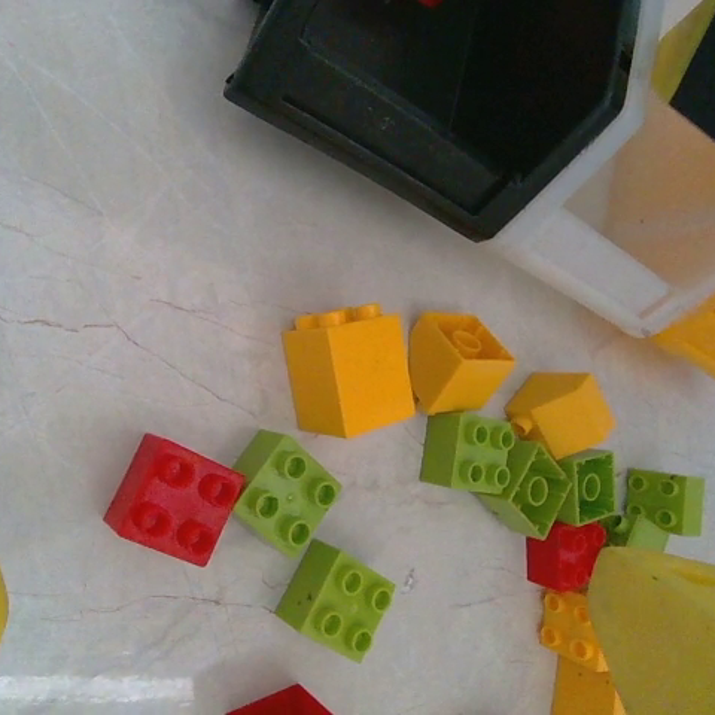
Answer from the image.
In the eye-in-hand camera, the up/down gap between the gripper's aim and the square green brick near x=337, y=599 is 9.7cm down.
Measured against the green lego near x=466, y=446 and the red lego near x=175, y=499, the gripper tips sit closer to the red lego.
The along-axis distance from the fingertips to the square green brick near x=337, y=599 works out to 8.2cm.
In the left-right direction, the square green brick near x=337, y=599 is displaced from the claw by 1.6cm to the right.
